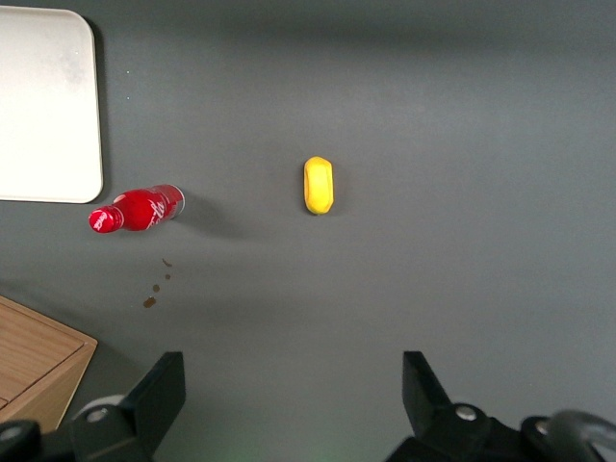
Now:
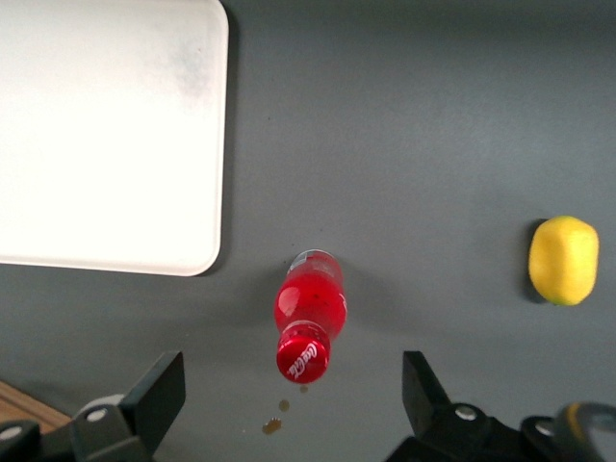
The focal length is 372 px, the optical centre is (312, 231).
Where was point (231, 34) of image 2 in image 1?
[96, 40]
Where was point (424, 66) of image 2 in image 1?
[227, 61]
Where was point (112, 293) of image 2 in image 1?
[34, 217]
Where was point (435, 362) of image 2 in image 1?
[251, 256]
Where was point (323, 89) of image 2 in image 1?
[162, 77]
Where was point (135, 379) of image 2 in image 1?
[56, 274]
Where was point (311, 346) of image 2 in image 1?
[105, 214]
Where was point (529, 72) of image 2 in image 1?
[296, 63]
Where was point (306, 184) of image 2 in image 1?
[156, 141]
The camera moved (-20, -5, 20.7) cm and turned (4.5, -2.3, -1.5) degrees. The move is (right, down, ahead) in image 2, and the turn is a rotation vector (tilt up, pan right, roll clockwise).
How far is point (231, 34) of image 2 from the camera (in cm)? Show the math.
Match in image 1: (96, 40)
Lens distortion: small
Corrected for the turn = (96, 40) rotated by (-4.5, 2.3, 1.5) degrees = (127, 74)
Disparity in x = 127 - 231 = -104 px
Pixels from centre = 127 - 312 = -185 px
Depth = (focal length × move right - pixels from centre × move ahead) / disparity = (372 × (-20) - (-185) × 20.7) / (-104) = (-7440 - (-3829.5)) / (-104) = -3610.5 / (-104) = 34.7 cm
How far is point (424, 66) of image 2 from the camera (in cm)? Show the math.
Match in image 1: (227, 61)
Lens distortion: small
Corrected for the turn = (227, 61) rotated by (-4.5, 2.3, 1.5) degrees = (249, 94)
Disparity in x = 249 - 424 = -175 px
Pixels from centre = 249 - 312 = -63 px
Depth = (focal length × move right - pixels from centre × move ahead) / disparity = (372 × (-20) - (-63) × 20.7) / (-175) = (-7440 - (-1304.1)) / (-175) = -6135.9 / (-175) = 35.1 cm
